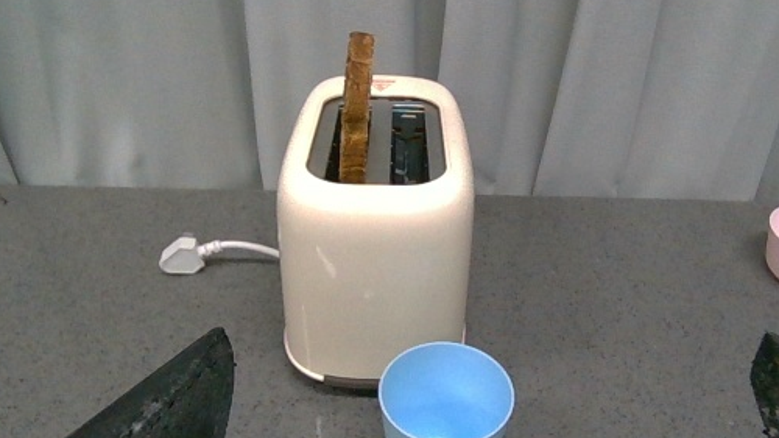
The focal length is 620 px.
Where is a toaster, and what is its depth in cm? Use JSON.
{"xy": [374, 251], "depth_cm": 38.1}
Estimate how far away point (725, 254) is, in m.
0.634
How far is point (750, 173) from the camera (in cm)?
70.7
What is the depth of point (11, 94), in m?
0.643
